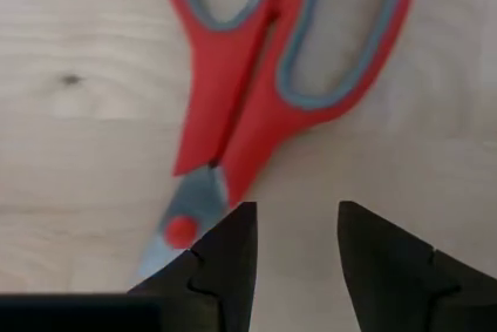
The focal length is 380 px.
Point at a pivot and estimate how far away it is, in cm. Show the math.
Location: (181, 227)
Endpoints: (164, 232), (196, 232)
Size in the image = 196 - 164 = 32 px
Real size ≈ 1.1 cm
Depth = focal length × real size / size in the image = 380 × 1.1 / 32 = 13.1 cm
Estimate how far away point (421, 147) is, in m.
0.116
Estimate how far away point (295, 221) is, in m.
0.123
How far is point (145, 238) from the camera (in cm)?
13.0
